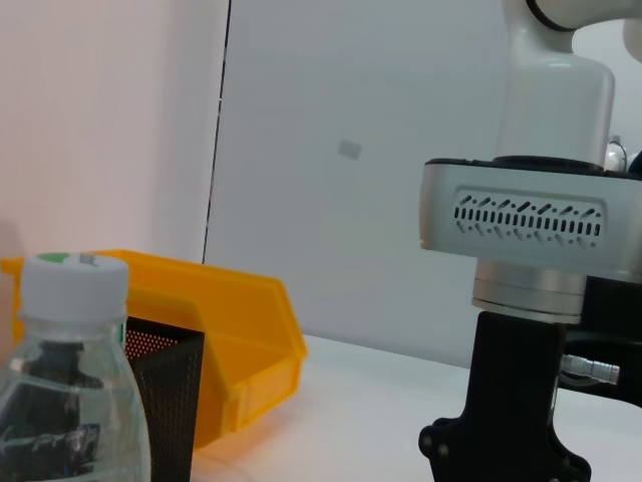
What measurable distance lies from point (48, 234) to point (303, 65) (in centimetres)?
39.0

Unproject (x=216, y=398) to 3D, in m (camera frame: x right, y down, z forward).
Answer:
(-0.066, 0.104, 0.411)

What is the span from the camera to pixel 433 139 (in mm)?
776

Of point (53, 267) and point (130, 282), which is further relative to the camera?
point (130, 282)

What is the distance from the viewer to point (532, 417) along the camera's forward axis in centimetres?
32.5

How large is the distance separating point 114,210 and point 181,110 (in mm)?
166

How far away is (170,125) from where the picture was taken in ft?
2.51

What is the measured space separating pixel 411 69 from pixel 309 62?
0.442 feet

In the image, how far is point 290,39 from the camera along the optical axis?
2.663 feet

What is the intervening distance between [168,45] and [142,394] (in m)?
0.53

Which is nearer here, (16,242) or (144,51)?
(16,242)

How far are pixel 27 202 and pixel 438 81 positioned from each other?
49.4 centimetres

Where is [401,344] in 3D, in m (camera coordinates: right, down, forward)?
(0.116, 0.134, 0.809)

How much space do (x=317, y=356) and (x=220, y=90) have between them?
39.0 cm

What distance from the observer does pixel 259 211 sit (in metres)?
0.84

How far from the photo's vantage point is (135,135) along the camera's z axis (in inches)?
27.94

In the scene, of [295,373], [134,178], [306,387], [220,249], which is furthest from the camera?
[220,249]

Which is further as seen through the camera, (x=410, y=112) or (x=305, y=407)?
(x=410, y=112)

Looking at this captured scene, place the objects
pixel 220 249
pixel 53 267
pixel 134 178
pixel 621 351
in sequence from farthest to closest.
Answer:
pixel 621 351, pixel 220 249, pixel 134 178, pixel 53 267

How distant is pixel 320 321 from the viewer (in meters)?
0.83

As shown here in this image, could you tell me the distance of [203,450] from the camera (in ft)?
1.51

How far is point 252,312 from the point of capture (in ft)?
1.77

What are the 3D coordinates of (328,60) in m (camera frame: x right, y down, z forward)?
(0.019, -0.239, 0.801)
